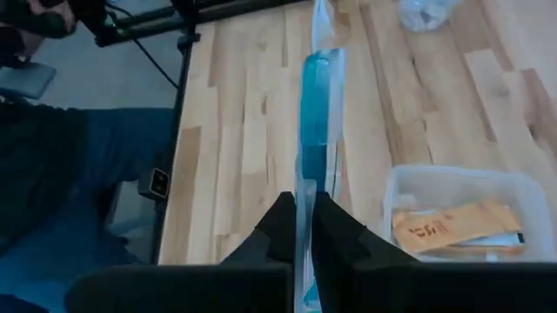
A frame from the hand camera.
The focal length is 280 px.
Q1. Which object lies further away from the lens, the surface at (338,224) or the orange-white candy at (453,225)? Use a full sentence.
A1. In this photo, of the surface at (338,224) and the orange-white candy at (453,225), the more distant one is the orange-white candy at (453,225).

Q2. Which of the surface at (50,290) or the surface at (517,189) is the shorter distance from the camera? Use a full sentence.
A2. In this photo, of the surface at (50,290) and the surface at (517,189), the one closer to the camera is the surface at (517,189).

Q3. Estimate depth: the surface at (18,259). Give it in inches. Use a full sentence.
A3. From where the picture was taken, the surface at (18,259) is about 20.6 inches away.

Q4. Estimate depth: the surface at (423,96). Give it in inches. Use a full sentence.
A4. The z-distance from the camera to the surface at (423,96) is 18.3 inches.

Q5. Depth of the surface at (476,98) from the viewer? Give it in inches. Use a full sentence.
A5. The camera is separated from the surface at (476,98) by 17.4 inches.

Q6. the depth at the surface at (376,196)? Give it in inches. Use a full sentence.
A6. As far as I can tell, the surface at (376,196) is 16.5 inches from the camera.

